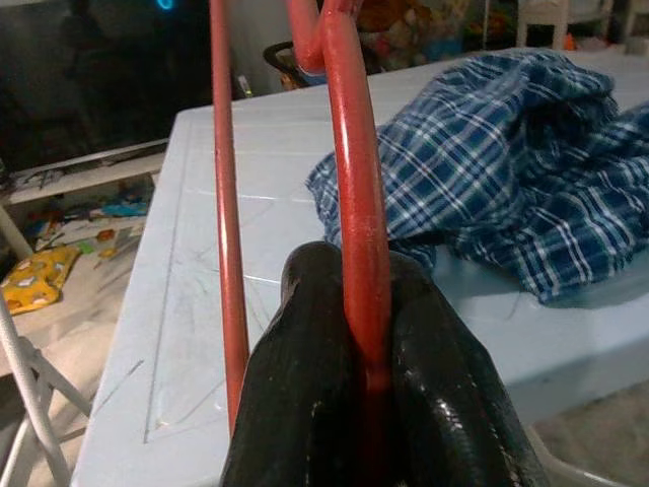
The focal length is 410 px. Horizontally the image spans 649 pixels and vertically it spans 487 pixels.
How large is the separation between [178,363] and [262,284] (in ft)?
0.247

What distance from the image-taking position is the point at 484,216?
21.8 cm

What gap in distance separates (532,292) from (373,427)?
202 millimetres

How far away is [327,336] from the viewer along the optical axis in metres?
0.061

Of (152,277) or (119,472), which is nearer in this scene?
(119,472)

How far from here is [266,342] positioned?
6.3 cm

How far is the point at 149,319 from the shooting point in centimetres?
26.4

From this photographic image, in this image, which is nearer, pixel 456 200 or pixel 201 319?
pixel 456 200

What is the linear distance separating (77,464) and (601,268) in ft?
0.882

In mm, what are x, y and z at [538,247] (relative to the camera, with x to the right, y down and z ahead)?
(115, 2, 223)

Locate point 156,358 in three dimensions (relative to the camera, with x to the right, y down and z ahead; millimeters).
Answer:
(-96, 65, 232)

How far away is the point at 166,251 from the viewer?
13.30 inches

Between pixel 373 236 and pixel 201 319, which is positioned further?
pixel 201 319

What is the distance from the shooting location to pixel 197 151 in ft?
1.891

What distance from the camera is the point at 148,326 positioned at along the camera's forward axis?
258mm

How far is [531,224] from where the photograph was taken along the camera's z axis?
0.228m

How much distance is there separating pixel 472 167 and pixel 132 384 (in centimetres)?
21.2
